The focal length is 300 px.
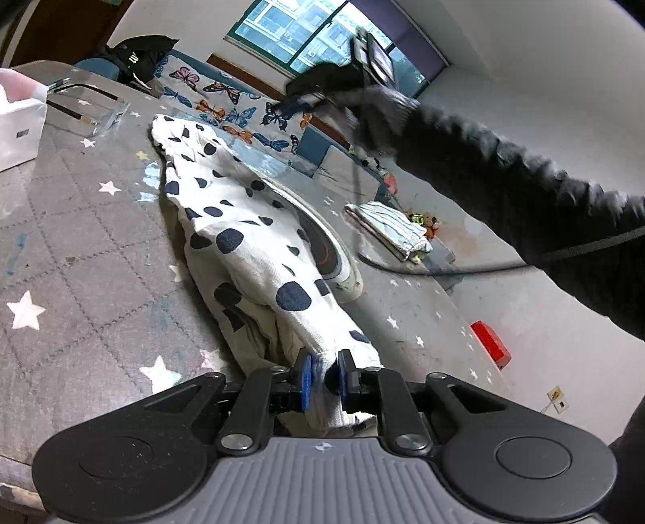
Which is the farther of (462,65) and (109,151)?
(462,65)

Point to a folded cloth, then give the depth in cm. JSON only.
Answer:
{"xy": [389, 228], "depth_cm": 73.5}

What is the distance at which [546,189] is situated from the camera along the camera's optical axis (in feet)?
0.768

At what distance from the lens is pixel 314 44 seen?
2158 millimetres

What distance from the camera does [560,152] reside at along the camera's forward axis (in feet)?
5.039

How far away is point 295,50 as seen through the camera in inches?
85.21

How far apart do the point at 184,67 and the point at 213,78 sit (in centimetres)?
21.2

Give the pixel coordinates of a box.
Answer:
(18, 129)

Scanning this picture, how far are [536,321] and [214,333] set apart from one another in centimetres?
194.2

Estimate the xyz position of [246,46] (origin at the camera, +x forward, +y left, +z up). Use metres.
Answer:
(1.896, 0.665, 2.012)

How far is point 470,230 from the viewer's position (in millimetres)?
2042

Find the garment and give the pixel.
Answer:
[242,242]

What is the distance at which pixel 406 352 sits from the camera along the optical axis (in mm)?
379

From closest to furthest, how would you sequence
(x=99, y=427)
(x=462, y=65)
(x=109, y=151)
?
1. (x=99, y=427)
2. (x=109, y=151)
3. (x=462, y=65)

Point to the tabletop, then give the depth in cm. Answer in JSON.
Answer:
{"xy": [81, 250], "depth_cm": 15.3}

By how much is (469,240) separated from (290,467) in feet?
7.515

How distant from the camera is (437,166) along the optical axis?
0.303 meters

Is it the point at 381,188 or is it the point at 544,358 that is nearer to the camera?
the point at 544,358

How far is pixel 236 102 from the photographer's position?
63.27 inches

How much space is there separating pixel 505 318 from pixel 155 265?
2006 mm

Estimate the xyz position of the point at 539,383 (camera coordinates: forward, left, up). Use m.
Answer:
(1.403, -1.312, -0.613)
